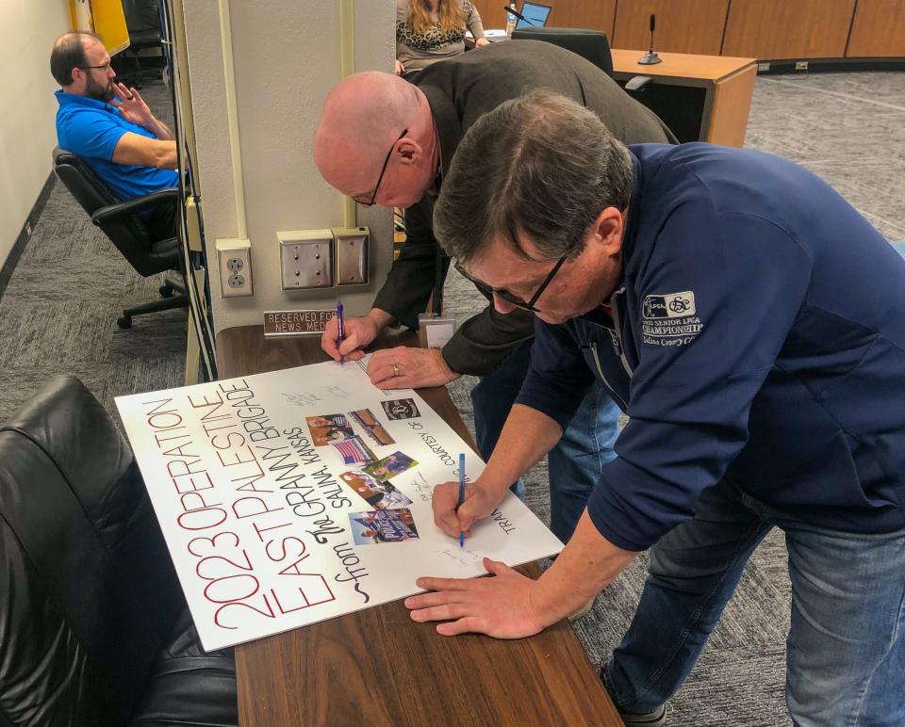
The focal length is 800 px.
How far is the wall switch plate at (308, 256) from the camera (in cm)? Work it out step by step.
Edges: (305, 230), (305, 289)
Actual size ≈ 11.4 cm
Size in the image = 289 - 230 = 59 px
Distance = focal length · actual size / size in the image = 800 · 11.4 / 59 = 154.6 cm
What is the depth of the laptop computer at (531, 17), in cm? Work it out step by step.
Edges: (516, 27), (551, 7)
Actual size ≈ 26.1 cm
Size in the image = √((551 - 516)² + (27 - 7)²) = 40 px
Distance = focal length · actual size / size in the image = 800 · 26.1 / 40 = 522.0 cm
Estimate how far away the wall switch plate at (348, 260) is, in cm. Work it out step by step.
Edges: (350, 227), (353, 285)
Actual size ≈ 11.4 cm
Size in the image = √((353 - 350)² + (285 - 227)²) = 58 px
Distance = focal length · actual size / size in the image = 800 · 11.4 / 58 = 157.2 cm
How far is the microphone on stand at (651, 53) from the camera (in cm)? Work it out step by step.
Edges: (654, 14), (641, 65)
Actual size ≈ 29.4 cm
Size in the image = √((654 - 641)² + (65 - 14)²) = 53 px
Distance = focal length · actual size / size in the image = 800 · 29.4 / 53 = 443.8 cm
